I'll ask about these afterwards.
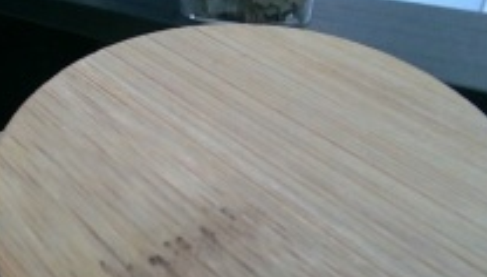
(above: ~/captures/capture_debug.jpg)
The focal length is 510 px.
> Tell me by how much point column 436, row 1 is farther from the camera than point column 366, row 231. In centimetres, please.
165 cm
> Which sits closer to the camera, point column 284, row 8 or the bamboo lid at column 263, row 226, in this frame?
the bamboo lid at column 263, row 226
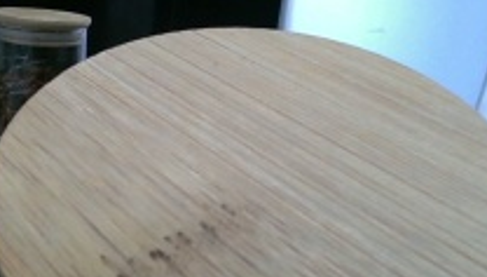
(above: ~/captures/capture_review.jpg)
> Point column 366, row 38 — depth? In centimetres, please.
179 cm
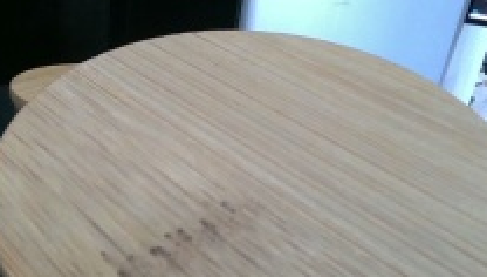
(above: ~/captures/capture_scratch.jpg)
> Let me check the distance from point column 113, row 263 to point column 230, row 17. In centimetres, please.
163 cm
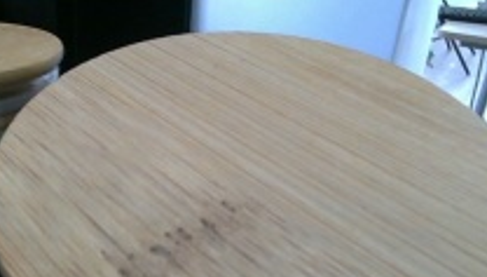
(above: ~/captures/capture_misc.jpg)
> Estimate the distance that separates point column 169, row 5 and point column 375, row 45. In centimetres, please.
66 cm
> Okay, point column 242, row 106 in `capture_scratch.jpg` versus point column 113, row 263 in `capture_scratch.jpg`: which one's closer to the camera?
point column 113, row 263 in `capture_scratch.jpg`
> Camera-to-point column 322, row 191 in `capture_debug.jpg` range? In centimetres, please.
7 cm
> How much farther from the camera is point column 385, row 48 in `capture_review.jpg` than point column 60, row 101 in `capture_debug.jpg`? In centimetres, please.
168 cm
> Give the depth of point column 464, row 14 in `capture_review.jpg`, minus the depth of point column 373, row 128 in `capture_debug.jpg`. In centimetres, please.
157 cm
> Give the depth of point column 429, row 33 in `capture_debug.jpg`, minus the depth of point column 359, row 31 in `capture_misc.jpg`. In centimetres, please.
-143 cm
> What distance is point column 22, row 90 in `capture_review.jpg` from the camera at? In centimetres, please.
32 cm
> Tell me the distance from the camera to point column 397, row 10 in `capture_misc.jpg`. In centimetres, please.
163 cm
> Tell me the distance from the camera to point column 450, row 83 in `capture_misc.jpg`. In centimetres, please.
345 cm
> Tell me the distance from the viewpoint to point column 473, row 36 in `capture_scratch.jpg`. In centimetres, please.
176 cm
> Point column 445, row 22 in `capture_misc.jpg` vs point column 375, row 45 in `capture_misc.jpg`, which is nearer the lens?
point column 445, row 22 in `capture_misc.jpg`
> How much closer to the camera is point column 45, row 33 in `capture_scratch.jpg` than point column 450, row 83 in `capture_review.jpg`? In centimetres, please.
23 cm
